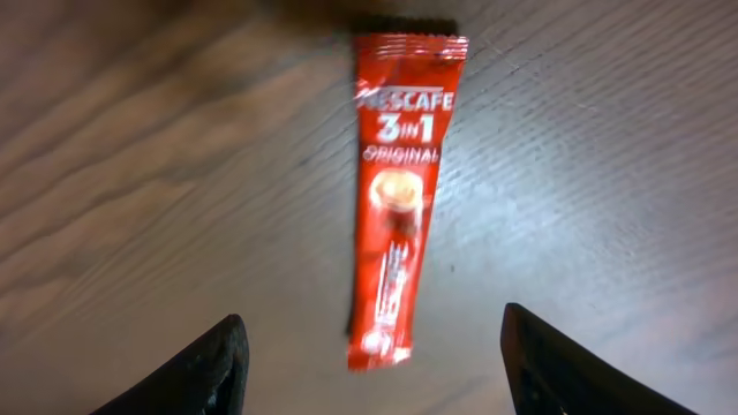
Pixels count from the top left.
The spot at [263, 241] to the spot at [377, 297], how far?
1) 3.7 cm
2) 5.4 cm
2) 5.4 cm
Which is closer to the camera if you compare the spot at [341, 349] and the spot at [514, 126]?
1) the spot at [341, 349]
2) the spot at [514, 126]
2) the spot at [514, 126]
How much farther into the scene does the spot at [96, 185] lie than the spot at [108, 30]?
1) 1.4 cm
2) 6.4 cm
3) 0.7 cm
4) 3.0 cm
4) 3.0 cm
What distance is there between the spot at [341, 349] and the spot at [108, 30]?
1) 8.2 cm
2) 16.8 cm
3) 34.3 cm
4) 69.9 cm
2) 16.8 cm
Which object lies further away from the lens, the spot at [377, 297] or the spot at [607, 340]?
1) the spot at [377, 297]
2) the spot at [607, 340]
2) the spot at [607, 340]
